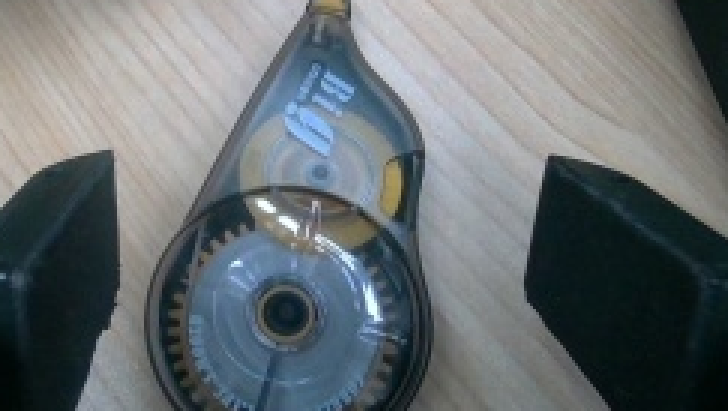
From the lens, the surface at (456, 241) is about 5.4 inches away.
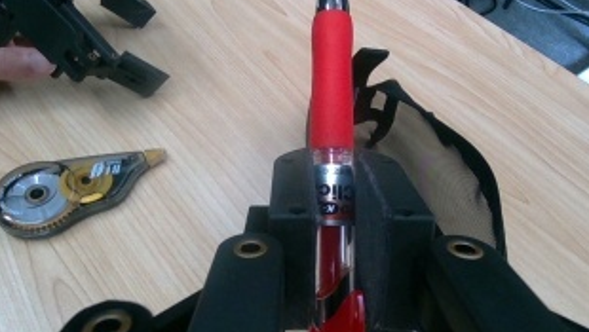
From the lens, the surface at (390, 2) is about 17.8 inches away.
